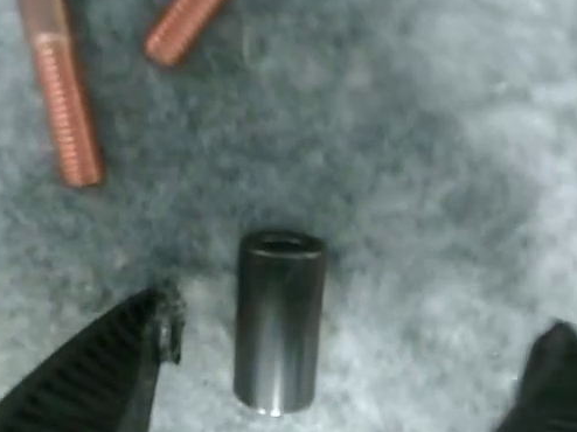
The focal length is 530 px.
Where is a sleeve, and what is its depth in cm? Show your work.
Pixel: (278, 321)
Opposite edges: (275, 416), (283, 229)
Span in the image = √((283 − 275)² + (416 − 229)²) = 187 px
Actual span ≈ 4.0 cm
Depth = focal length × actual span ÷ span in the image = 530 × 4.0 ÷ 187 = 11.3 cm
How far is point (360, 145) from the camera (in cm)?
11.0
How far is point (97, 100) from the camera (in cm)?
10.6
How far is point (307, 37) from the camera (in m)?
0.105
